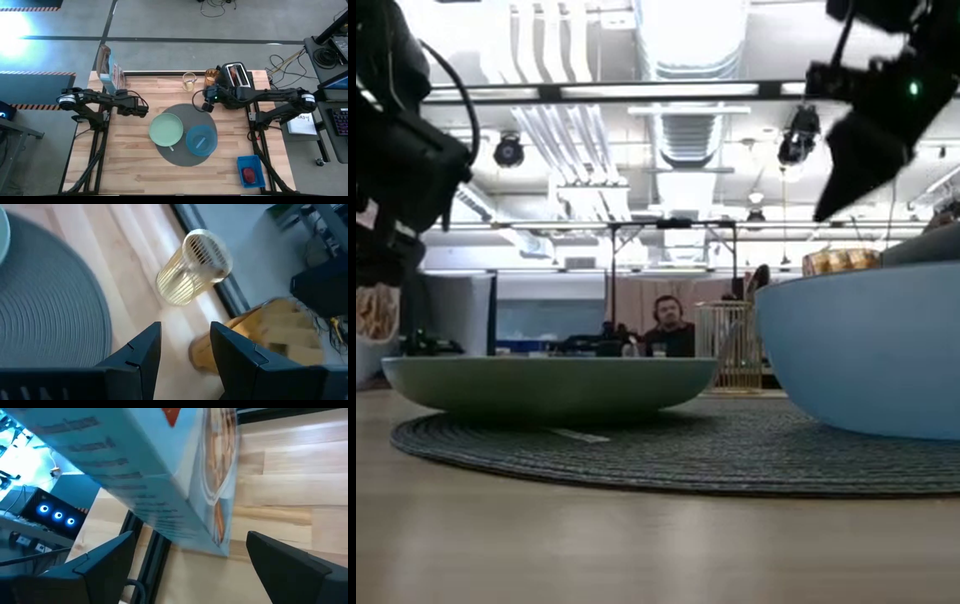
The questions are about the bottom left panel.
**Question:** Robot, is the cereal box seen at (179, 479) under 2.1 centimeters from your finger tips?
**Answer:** Nope.

